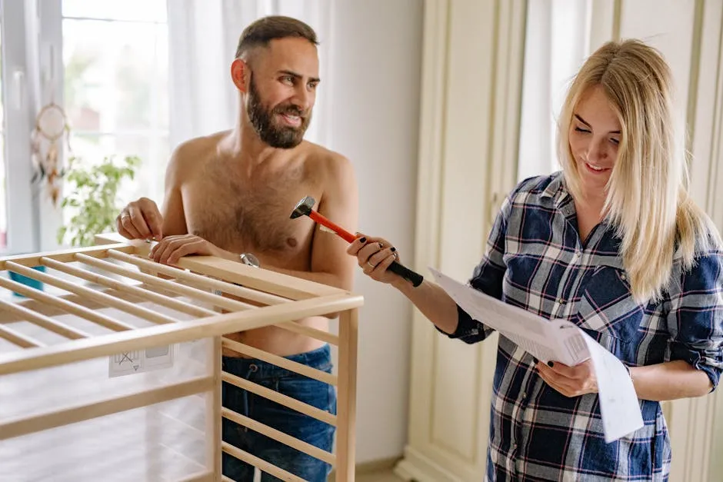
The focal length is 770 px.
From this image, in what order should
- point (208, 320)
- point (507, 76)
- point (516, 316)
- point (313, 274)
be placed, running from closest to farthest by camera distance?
point (208, 320)
point (516, 316)
point (313, 274)
point (507, 76)

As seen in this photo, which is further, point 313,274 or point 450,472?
point 450,472

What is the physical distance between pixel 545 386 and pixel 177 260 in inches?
25.3

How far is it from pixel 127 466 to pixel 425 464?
186cm

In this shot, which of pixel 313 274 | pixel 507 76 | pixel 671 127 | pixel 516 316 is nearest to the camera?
pixel 516 316

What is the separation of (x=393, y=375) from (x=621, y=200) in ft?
5.79

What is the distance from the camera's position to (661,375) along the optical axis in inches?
47.8

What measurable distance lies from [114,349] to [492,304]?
0.52m

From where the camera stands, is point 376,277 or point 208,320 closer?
point 208,320

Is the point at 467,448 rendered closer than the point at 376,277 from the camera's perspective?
No

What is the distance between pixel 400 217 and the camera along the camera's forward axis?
2.77 meters

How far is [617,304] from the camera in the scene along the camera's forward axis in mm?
1240

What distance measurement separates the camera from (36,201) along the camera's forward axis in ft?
8.19

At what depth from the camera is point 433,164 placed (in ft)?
8.73

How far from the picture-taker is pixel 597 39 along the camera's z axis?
6.80 feet

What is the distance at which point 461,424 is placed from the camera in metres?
2.64

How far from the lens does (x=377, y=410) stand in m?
2.84

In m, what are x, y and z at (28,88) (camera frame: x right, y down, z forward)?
(-1.05, -0.48, 2.43)

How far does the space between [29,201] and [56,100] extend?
334 mm

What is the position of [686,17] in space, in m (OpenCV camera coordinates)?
(0.76, -0.52, 1.81)

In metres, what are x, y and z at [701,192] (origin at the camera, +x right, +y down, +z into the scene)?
(0.80, -0.11, 1.81)

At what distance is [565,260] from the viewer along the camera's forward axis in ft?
4.24

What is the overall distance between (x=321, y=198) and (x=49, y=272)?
1.07m
